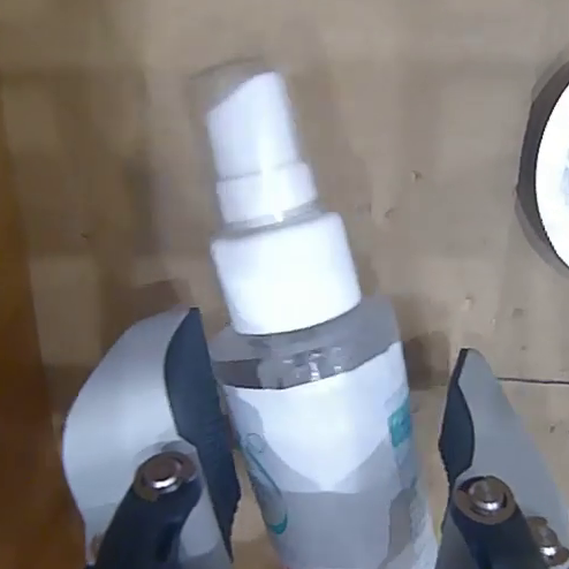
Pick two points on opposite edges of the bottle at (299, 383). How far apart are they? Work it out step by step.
Real span ≈ 3.5 cm
Edges: (225, 397), (403, 364)
Span in the image = √((403 - 225)² + (397 - 364)²) = 181 px
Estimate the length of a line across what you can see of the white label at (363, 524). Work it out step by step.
Real span ≈ 3.5 cm
Edges: (275, 547), (429, 508)
Span in the image = √((429 - 275)² + (547 - 508)²) = 159 px
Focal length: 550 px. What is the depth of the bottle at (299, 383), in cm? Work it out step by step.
Distance from the camera = focal length × real span / span in the image = 550 × 3.5 / 181 = 10.6 cm
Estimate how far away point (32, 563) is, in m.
0.152
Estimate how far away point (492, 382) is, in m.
0.119
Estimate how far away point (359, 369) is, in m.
0.099
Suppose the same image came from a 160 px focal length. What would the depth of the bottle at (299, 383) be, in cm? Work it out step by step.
Distance from the camera = focal length × real span / span in the image = 160 × 3.5 / 181 = 3.1 cm
